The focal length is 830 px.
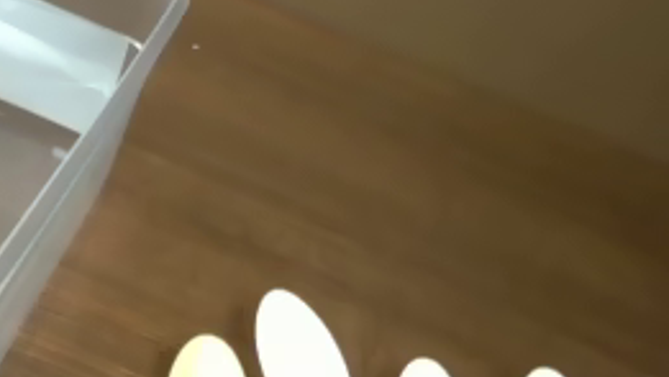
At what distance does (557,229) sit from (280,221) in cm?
18.7

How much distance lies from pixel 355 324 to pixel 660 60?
0.354 meters

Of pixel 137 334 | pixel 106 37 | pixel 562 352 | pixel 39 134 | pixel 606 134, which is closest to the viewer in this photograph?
pixel 137 334

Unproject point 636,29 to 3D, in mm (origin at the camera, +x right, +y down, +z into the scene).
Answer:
(199, -107, 608)

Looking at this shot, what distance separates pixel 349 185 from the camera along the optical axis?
18.28 inches

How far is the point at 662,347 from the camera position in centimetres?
46.6

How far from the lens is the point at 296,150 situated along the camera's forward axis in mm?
470

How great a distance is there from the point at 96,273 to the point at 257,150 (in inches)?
5.70

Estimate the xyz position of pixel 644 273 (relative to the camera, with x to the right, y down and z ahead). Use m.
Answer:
(0.174, 0.049, 0.519)

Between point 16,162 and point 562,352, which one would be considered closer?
point 16,162

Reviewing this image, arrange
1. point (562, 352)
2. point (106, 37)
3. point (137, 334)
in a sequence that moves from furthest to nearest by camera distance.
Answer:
1. point (562, 352)
2. point (106, 37)
3. point (137, 334)

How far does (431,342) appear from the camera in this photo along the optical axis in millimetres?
390

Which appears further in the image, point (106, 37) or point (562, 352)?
point (562, 352)

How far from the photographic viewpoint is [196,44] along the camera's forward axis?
519mm

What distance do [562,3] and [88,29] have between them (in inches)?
14.19

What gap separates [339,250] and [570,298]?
13.3cm

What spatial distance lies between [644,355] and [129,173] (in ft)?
0.902

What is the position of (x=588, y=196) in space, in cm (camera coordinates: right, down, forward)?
(15.7, 0.5, 56.8)

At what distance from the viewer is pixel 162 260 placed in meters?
0.356

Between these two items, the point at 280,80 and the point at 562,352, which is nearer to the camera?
the point at 562,352

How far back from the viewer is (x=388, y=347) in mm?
375

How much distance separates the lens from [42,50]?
363mm

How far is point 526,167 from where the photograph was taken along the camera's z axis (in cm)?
56.6
